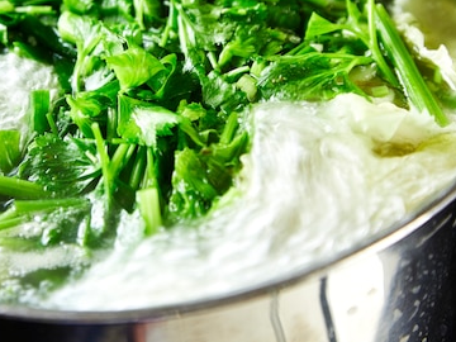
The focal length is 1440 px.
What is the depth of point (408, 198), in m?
0.423
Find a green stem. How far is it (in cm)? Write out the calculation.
Pixel: (408, 69)
Opposite edges: (375, 6), (438, 124)
Span in the image = √((438 − 375)² + (124 − 6)²) = 134 px
Physical span ≈ 4.3 cm
Depth = focal length × physical span ÷ span in the image = 1440 × 4.3 ÷ 134 = 46.2 cm
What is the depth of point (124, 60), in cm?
45.6
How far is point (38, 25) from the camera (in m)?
0.508
